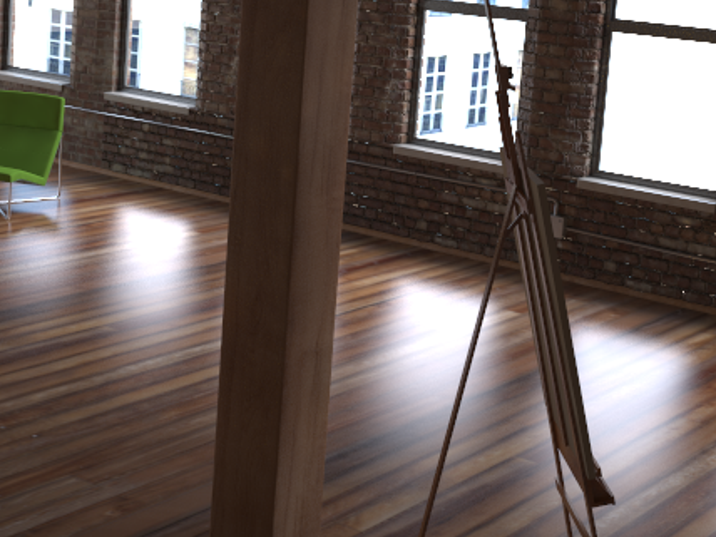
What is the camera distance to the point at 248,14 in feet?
16.6

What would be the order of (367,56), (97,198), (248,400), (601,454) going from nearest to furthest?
(248,400) → (601,454) → (367,56) → (97,198)

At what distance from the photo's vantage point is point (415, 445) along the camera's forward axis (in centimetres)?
672

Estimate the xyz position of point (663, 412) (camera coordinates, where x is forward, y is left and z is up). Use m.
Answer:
(7.44, -1.50, -0.70)

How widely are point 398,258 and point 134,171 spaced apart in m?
2.98

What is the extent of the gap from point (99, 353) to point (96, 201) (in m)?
3.80

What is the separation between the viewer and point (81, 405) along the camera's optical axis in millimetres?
6871

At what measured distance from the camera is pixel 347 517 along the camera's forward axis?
589 cm

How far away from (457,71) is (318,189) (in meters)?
5.41

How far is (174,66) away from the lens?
11.9 m

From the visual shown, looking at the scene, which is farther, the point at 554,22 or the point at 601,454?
the point at 554,22

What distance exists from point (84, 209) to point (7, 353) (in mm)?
3527

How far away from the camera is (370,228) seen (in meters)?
10.8

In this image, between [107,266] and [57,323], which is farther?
[107,266]

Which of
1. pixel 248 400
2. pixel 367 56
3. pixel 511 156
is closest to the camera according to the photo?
pixel 511 156

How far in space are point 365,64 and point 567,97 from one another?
1649 millimetres

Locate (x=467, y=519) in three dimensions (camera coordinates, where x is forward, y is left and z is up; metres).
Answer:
(5.97, -0.43, -0.98)

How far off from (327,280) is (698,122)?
188 inches

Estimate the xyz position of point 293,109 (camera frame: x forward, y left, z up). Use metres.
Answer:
(4.99, 0.22, 0.54)

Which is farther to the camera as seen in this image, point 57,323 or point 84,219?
point 84,219

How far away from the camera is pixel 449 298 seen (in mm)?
9247

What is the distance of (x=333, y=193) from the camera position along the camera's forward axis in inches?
206

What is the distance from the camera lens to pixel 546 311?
486 cm
